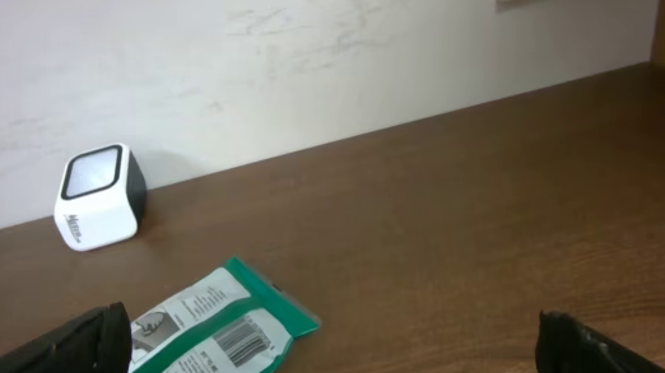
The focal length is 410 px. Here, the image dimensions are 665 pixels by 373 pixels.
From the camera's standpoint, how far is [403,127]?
0.628 m

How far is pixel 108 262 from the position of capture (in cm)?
47.5

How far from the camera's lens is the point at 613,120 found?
0.512m

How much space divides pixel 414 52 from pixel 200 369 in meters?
0.488

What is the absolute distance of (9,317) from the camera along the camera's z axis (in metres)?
0.425

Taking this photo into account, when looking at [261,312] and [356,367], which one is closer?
[356,367]

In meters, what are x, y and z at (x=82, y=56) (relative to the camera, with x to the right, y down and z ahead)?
(-0.331, -0.172, 0.534)

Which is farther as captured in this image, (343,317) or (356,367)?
(343,317)

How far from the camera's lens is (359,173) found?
532mm

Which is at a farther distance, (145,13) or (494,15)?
(494,15)

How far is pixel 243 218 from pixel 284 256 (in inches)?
4.17

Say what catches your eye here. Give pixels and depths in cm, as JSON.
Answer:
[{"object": "white scanner", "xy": [102, 196], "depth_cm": 49.0}, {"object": "back wall", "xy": [303, 43], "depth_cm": 56.5}]

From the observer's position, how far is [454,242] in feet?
1.244

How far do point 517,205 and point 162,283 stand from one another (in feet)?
1.197

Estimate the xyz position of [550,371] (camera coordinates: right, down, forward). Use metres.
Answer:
(0.047, 0.040, 0.089)

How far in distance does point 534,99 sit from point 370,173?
28.7 centimetres

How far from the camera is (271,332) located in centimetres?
31.1

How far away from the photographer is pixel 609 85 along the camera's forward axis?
598mm
